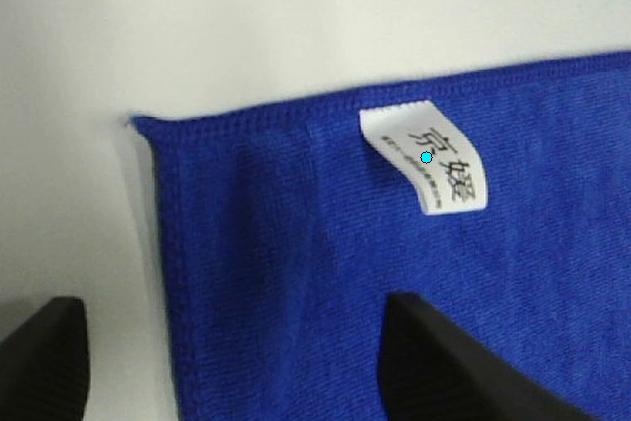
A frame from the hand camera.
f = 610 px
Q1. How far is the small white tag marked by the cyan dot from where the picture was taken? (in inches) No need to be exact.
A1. 6 inches

